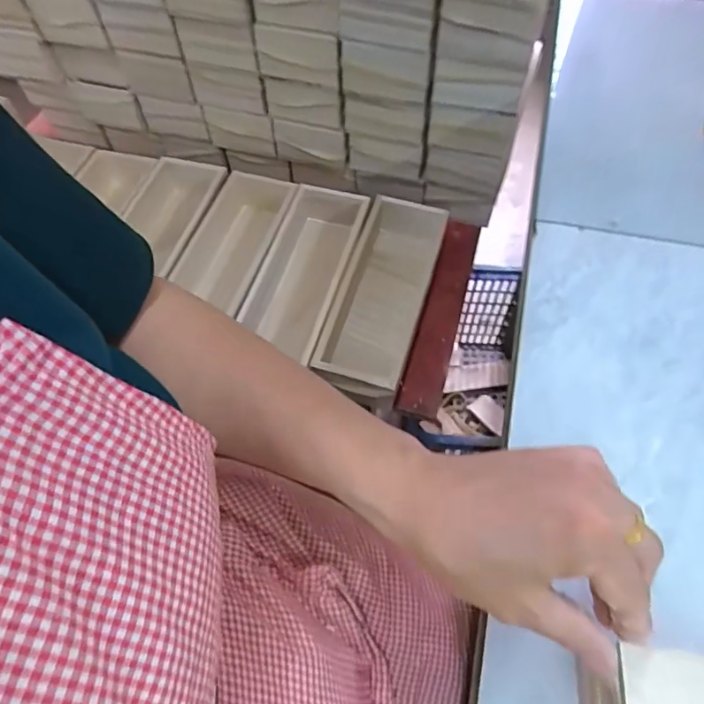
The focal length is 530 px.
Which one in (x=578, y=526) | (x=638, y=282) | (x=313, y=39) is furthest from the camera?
(x=313, y=39)

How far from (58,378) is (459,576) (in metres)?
0.177

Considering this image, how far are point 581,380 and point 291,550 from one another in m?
0.238

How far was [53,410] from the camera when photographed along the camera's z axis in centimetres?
15.2

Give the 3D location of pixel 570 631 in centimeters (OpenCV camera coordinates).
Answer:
(10.1, 12.9, 24.6)

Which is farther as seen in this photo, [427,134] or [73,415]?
[427,134]

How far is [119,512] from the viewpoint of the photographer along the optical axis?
0.523 feet

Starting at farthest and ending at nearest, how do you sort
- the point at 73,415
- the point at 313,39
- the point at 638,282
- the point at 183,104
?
the point at 183,104 → the point at 313,39 → the point at 638,282 → the point at 73,415

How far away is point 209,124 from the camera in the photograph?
0.774 metres

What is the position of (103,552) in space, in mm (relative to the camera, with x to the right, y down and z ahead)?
(-70, 56, 150)

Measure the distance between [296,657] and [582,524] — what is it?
18.4 cm

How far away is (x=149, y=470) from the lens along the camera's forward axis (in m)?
0.175

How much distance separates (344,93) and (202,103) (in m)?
0.219

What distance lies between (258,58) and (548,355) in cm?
50.8

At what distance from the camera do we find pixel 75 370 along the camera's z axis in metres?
0.162

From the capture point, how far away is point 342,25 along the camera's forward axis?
22.87 inches

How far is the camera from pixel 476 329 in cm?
114.0

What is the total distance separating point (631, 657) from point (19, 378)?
0.911ft

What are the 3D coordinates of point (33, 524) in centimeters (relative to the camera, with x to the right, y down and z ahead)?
(-8.3, 4.5, 13.9)

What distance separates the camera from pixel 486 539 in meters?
0.229

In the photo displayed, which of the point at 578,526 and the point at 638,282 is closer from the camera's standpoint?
the point at 578,526

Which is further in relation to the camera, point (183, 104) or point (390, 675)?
point (183, 104)

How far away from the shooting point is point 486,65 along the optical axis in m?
0.587
